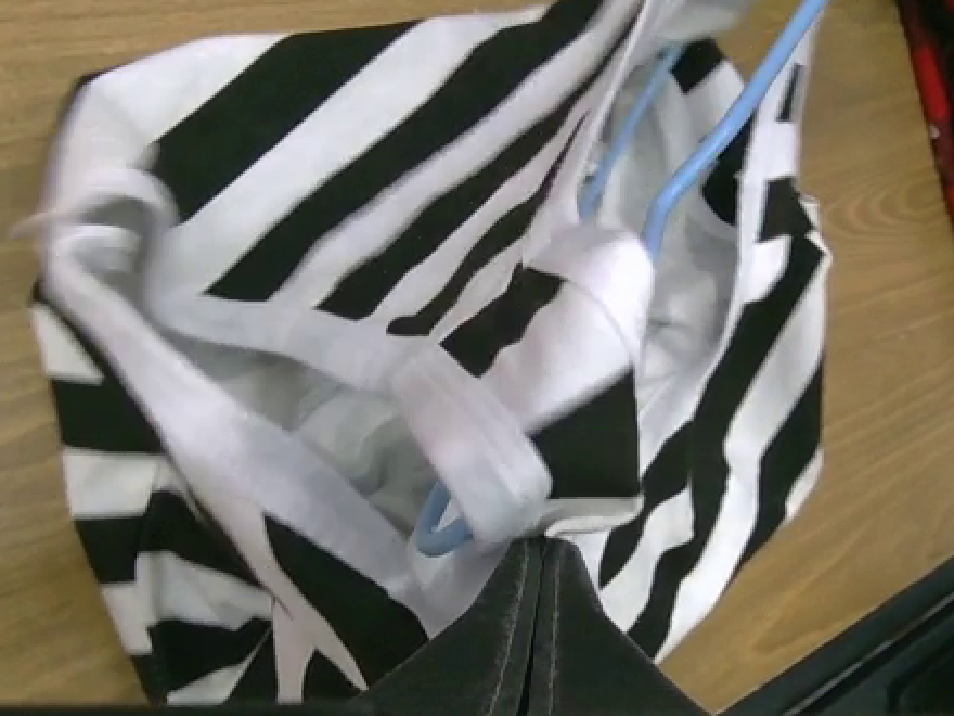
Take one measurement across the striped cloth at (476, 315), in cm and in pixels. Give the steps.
True size: about 28.1 cm
Opposite edges: (47, 372), (825, 270)
Size in pixels = sqrt((825 - 47)^2 + (372 - 270)^2) = 785 px
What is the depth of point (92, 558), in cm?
22.7
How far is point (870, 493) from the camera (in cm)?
42.5
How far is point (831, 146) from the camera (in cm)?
41.9
